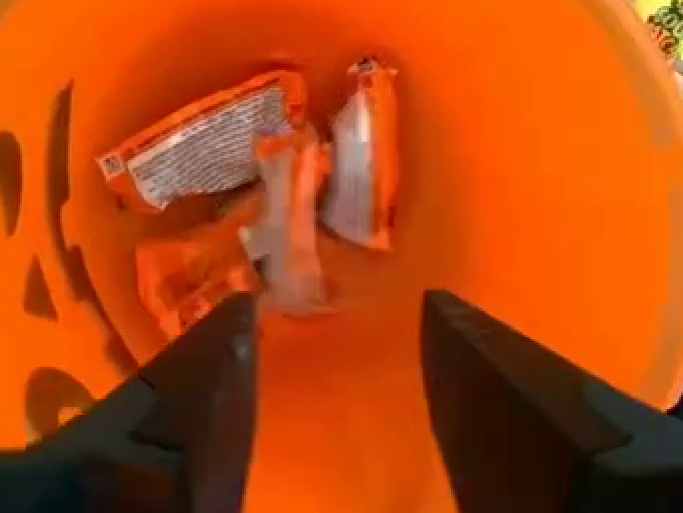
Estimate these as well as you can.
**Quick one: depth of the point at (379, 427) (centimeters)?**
21.2 centimeters

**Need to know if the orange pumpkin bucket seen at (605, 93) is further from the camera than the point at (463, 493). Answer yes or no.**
yes

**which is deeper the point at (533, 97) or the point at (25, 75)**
the point at (533, 97)

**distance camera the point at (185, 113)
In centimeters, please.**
21.7 centimeters

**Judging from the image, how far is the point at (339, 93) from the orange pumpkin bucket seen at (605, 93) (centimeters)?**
11.3 centimeters

